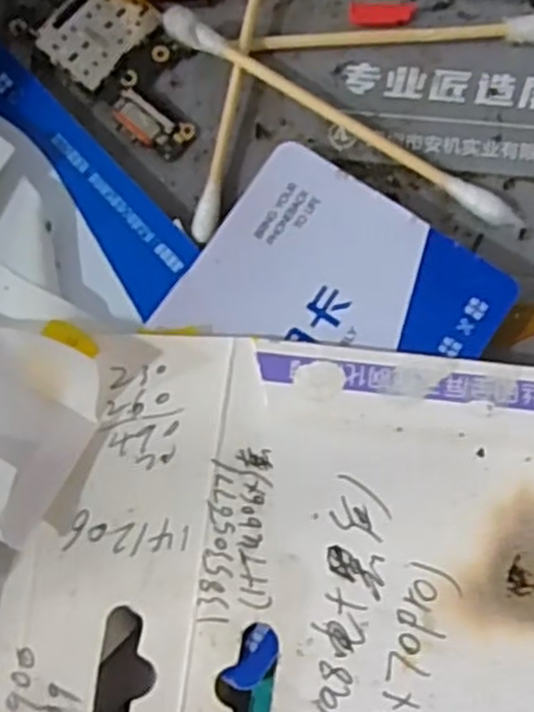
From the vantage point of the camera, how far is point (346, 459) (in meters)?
0.132

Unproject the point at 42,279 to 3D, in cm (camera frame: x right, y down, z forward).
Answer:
(-4.0, -1.4, 14.5)

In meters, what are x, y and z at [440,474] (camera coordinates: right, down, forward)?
(0.031, 0.021, 0.129)

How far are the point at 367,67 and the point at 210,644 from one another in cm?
11.4

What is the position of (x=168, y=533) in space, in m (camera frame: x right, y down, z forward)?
(-0.017, 0.031, 0.133)

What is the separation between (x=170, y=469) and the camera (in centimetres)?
13.5

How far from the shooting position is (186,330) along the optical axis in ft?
0.461

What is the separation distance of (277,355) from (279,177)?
0.035 meters

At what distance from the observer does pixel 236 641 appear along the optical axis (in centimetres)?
12.7

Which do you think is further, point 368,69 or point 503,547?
point 368,69

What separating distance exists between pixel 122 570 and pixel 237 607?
0.021 meters

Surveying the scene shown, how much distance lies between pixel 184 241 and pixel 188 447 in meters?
0.039

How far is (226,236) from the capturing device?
0.475ft

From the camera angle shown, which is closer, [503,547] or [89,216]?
[503,547]

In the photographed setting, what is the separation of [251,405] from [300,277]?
26 mm

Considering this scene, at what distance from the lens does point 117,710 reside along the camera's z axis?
129mm

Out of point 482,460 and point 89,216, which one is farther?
point 89,216

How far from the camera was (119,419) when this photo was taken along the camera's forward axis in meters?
0.137

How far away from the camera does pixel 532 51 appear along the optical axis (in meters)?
0.149

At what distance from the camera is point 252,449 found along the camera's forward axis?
0.440 ft

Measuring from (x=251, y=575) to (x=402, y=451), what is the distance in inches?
1.32
